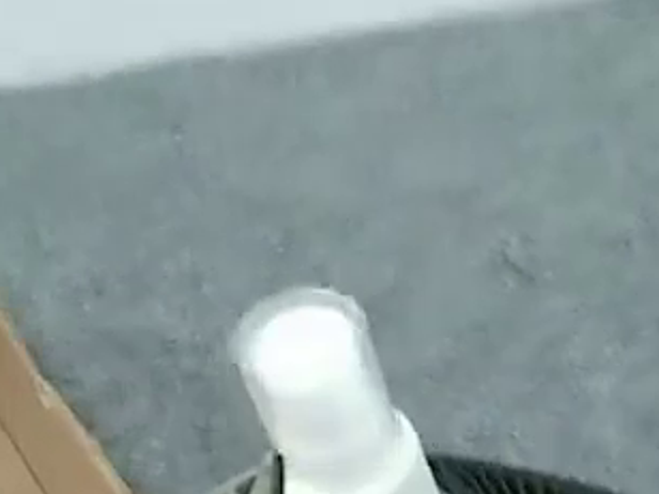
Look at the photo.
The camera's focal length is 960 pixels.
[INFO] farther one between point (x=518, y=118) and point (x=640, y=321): point (x=518, y=118)
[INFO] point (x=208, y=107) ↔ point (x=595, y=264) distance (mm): 229
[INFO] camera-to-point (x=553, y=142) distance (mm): 578
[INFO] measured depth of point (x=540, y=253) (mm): 507
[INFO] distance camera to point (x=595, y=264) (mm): 507
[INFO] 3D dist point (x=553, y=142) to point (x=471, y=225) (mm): 100
